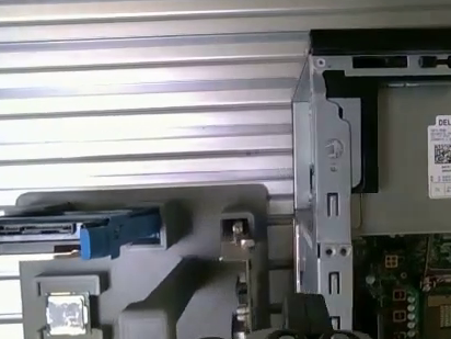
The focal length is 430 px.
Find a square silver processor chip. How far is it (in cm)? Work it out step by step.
Location: (67, 307)
Edge pixels: (46, 314), (89, 314)
Size in pixels = 89 - 46 = 43 px
True size ≈ 3.5 cm
Depth = focal length · true size / size in pixels = 430 · 3.5 / 43 = 35.0 cm
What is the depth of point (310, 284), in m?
0.246
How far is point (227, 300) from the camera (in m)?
0.373
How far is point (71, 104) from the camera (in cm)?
37.2
